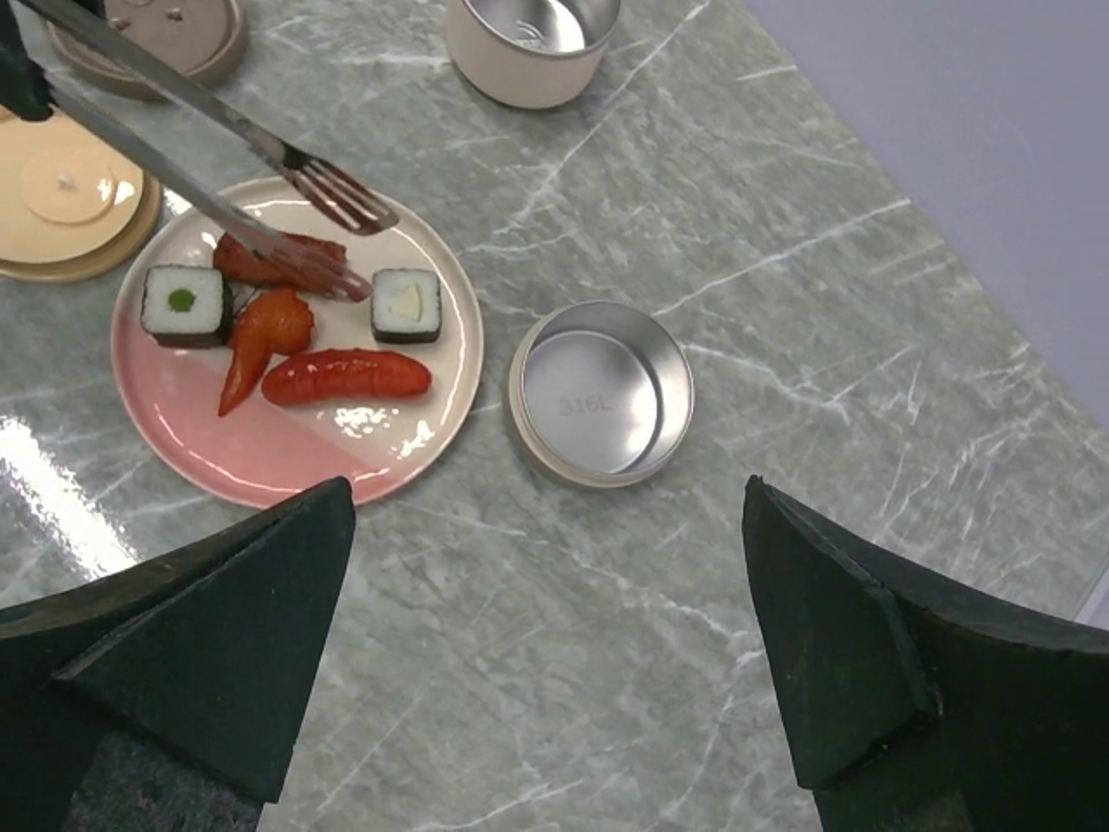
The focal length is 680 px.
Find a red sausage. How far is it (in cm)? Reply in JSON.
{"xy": [330, 373], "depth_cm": 38.7}
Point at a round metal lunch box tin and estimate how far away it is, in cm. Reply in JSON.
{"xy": [598, 390], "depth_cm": 45.7}
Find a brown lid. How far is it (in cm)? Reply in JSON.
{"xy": [198, 35], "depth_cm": 43.3}
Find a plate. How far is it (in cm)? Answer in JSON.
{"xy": [260, 455], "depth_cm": 39.1}
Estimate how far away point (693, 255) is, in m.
0.509
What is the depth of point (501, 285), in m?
0.462
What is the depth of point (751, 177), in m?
0.539
